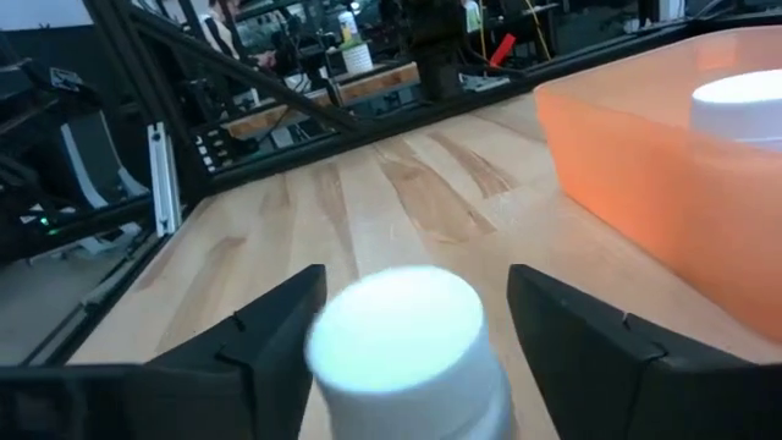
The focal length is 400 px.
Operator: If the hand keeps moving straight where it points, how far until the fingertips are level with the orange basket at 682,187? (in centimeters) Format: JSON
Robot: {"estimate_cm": 4.4}
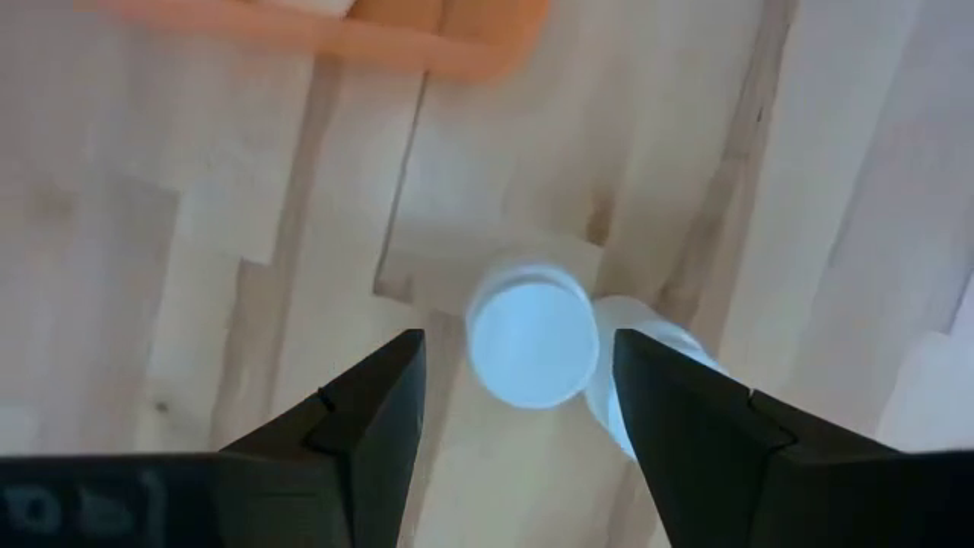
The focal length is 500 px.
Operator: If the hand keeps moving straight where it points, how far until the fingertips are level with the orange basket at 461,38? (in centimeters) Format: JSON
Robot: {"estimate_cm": 11.9}
